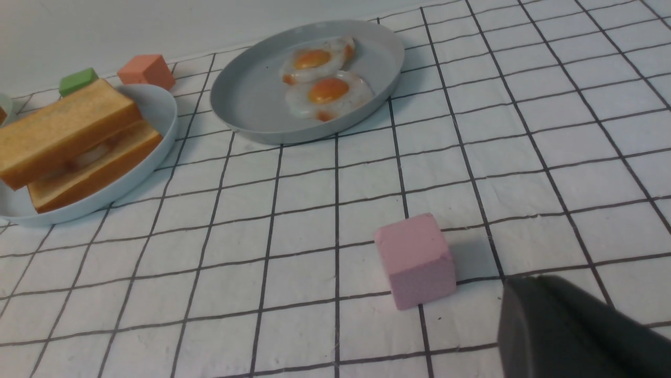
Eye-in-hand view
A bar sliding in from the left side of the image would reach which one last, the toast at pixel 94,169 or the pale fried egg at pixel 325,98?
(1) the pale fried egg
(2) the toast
(1) the pale fried egg
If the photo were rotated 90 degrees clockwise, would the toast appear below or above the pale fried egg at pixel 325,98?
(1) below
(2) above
(2) above
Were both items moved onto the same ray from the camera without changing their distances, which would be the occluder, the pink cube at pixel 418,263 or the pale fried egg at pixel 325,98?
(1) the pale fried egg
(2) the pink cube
(2) the pink cube
